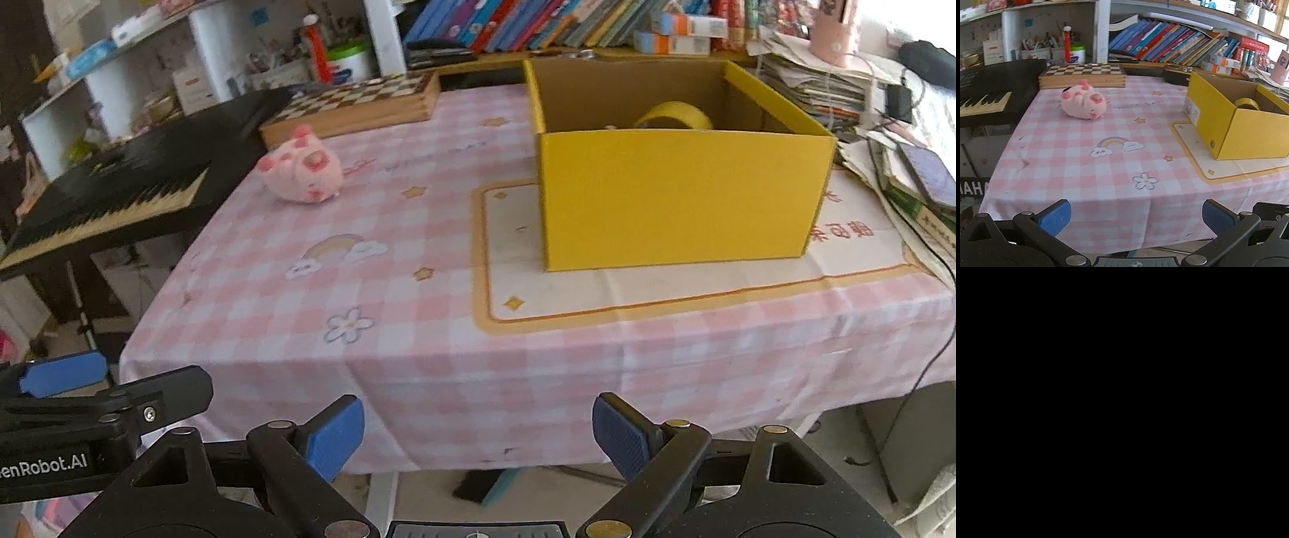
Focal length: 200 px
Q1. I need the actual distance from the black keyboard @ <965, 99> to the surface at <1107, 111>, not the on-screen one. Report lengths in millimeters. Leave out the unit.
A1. 515

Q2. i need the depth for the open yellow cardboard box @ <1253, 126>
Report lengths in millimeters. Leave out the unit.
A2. 337

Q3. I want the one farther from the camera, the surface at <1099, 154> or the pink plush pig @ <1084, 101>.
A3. pink plush pig @ <1084, 101>

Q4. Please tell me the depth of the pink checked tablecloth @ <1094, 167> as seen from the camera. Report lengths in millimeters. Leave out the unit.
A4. 344

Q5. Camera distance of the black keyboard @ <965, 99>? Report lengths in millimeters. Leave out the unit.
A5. 545

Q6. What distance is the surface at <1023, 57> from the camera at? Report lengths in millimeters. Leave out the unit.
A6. 835

